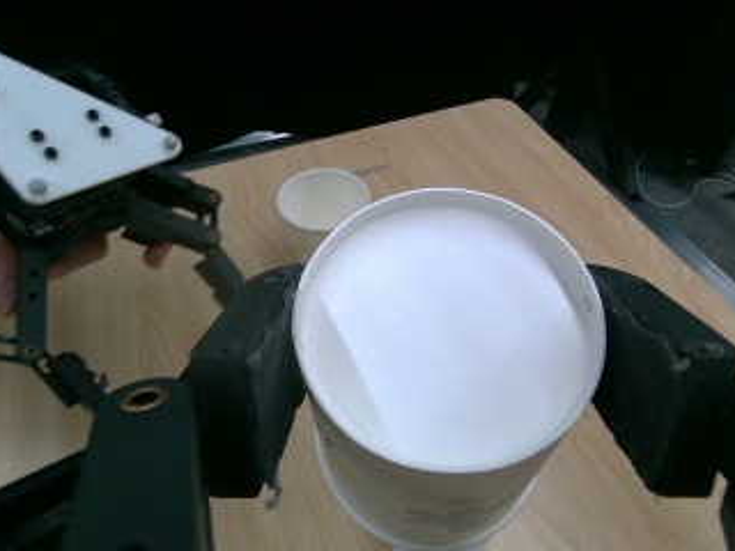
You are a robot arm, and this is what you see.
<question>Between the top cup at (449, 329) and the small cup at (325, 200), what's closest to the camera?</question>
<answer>Closer: the top cup</answer>
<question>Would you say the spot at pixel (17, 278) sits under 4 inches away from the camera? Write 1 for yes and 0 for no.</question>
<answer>0</answer>
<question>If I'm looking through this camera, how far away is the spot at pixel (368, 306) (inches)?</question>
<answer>Roughly 3.6 inches.</answer>
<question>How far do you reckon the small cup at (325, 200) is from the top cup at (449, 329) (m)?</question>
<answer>0.358 metres</answer>
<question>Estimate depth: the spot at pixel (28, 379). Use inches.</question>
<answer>That's 15.4 inches.</answer>
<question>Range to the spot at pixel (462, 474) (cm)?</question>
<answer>Roughly 7.2 centimetres from the viewpoint.</answer>
